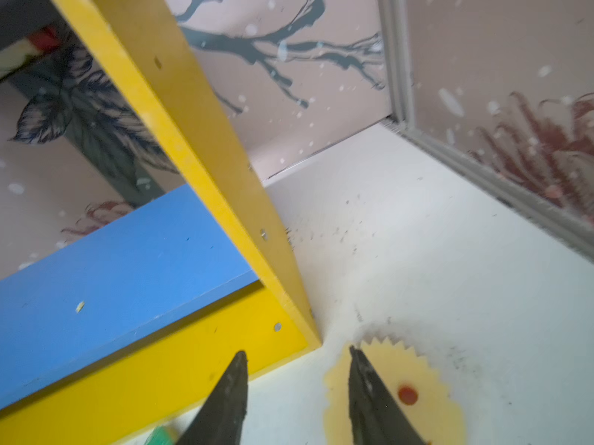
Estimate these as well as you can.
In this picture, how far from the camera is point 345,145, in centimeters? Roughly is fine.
About 54 centimeters
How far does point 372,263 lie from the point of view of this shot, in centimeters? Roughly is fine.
About 32 centimeters
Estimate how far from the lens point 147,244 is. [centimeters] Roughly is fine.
About 27 centimeters
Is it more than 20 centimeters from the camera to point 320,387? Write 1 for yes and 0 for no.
1
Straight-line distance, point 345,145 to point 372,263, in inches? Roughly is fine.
About 12 inches
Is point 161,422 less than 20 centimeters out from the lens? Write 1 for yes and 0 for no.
0
